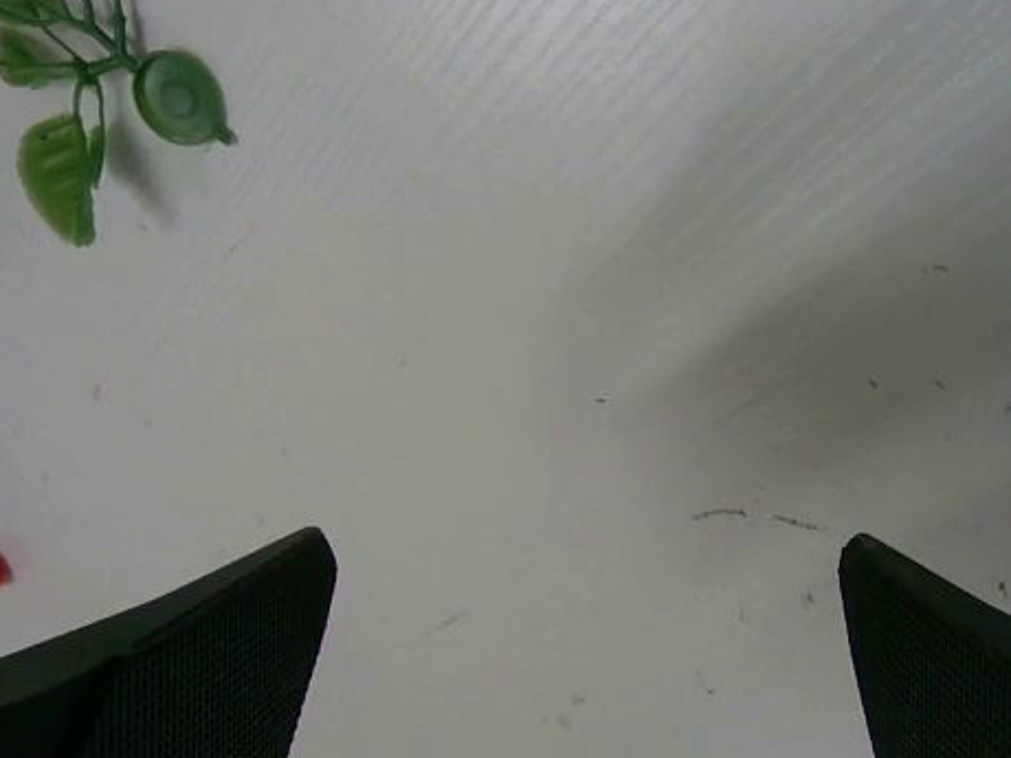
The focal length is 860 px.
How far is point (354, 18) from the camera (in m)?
0.201
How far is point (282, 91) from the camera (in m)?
0.217
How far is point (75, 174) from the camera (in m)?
0.229
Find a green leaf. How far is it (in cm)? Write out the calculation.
Pixel: (56, 161)
Edge pixels: (56, 117), (56, 231)
Apparent size = 231 - 117 = 114 px
True size ~ 3.0 cm
Distance from the camera = focal length * true size / apparent size = 860 * 3.0 / 114 = 22.6 cm
